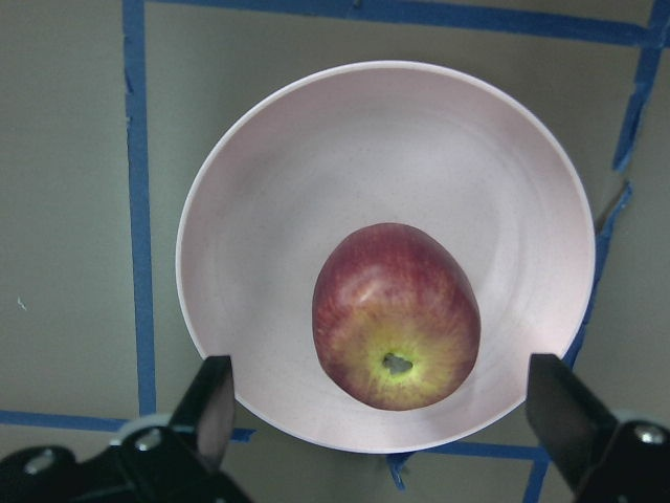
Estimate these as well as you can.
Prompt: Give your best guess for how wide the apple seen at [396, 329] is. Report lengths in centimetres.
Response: 6.5 cm

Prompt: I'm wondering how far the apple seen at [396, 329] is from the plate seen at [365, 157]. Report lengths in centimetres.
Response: 9.0 cm

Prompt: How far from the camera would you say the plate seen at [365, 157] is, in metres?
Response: 0.234 m

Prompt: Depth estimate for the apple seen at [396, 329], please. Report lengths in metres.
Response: 0.183 m

